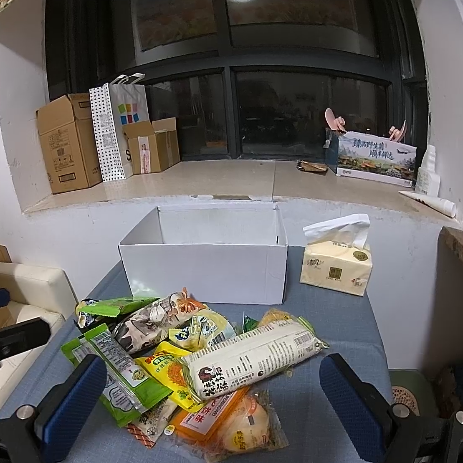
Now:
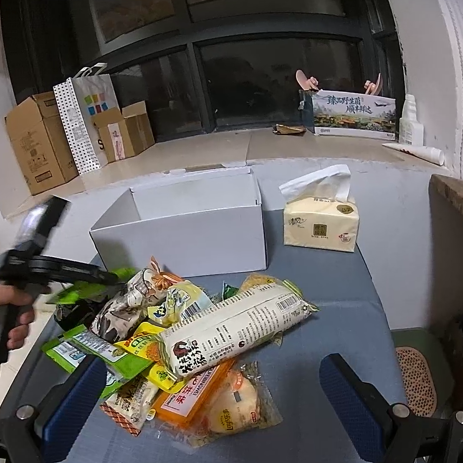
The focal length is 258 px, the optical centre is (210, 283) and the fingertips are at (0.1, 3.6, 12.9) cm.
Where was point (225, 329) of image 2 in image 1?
[247, 359]
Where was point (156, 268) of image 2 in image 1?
[184, 295]
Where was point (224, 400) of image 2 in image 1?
[239, 422]
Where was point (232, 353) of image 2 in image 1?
[251, 381]
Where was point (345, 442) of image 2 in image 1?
out of view
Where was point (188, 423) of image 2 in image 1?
[206, 441]
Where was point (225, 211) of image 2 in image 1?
[252, 248]
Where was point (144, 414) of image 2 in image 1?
[161, 428]
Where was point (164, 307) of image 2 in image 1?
[187, 332]
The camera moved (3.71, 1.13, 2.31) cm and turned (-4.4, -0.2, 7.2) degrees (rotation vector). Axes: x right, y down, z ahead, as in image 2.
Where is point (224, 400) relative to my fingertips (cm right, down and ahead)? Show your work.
Match in image 1: (239, 422)
Lens distortion: too large to triangulate
Estimated depth ≈ 24.9 cm
Right of the camera ≈ 1.5 cm
Down from the camera ≈ 12.2 cm
Offset = (right, down, depth) - fingertips = (1.5, 12.2, 24.9) - (0.1, 3.6, 12.9) = (1.4, 8.6, 12.0) cm
Between the fingers? no
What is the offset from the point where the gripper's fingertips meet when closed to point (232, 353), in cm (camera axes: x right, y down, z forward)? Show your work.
Match in image 1: (251, 381)
Lens distortion: too large to triangulate
Estimated depth ≈ 26.3 cm
Right of the camera ≈ 2.3 cm
Down from the camera ≈ 7.4 cm
Offset = (right, down, depth) - fingertips = (2.3, 7.4, 26.3) - (0.1, 3.6, 12.9) = (2.2, 3.8, 13.4) cm
Between the fingers? no
